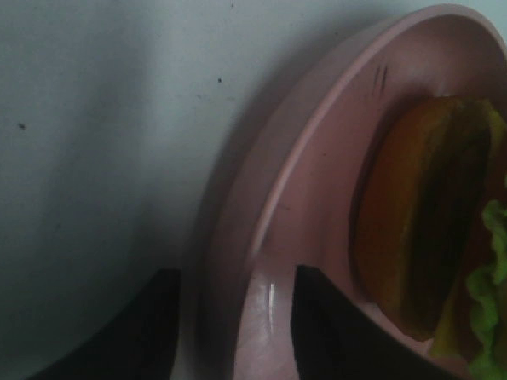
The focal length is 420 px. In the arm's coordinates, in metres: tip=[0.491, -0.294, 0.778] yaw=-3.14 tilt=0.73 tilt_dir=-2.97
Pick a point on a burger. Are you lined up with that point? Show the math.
Burger: at (424, 247)
Where the gripper would land if it went straight down: (204, 280)
Error right in the image ≈ 0.071 m
Error up in the image ≈ 0.003 m
Image right, in the arm's axes = (cos(yaw), sin(yaw)) = (cos(-3.14), sin(-3.14)) = (-1.000, -0.002)
Image up, in the arm's axes = (-sin(yaw), cos(yaw)) = (0.002, -1.000)
Move = error right × image right + error up × image up = 0.071 × (-1.000, -0.002) + 0.003 × (0.002, -1.000) = (-0.071, -0.003) m
Target = tip + move = (0.491, -0.294) + (-0.071, -0.003) = (0.420, -0.297) m
Length of the move = √((-0.071)² + (-0.003)²) = 0.071 m
Lined up (within 0.02 m)? 0.071 ≥ 0.02, so no
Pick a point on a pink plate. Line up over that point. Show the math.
Pink plate: at (305, 170)
Where the gripper would land if it went straight down: (204, 280)
Error right in the image ≈ 0.042 m
Error up in the image ≈ 0.030 m
Image right, in the arm's axes = (cos(yaw), sin(yaw)) = (cos(-3.14), sin(-3.14)) = (-1.000, -0.002)
Image up, in the arm's axes = (-sin(yaw), cos(yaw)) = (0.002, -1.000)
Move = error right × image right + error up × image up = 0.042 × (-1.000, -0.002) + 0.030 × (0.002, -1.000) = (-0.042, -0.030) m
Target = tip + move = (0.491, -0.294) + (-0.042, -0.030) = (0.449, -0.324) m
Length of the move = √((-0.042)² + (-0.030)²) = 0.052 m
Already lined up (within 0.02 m)? 0.052 ≥ 0.02, so no
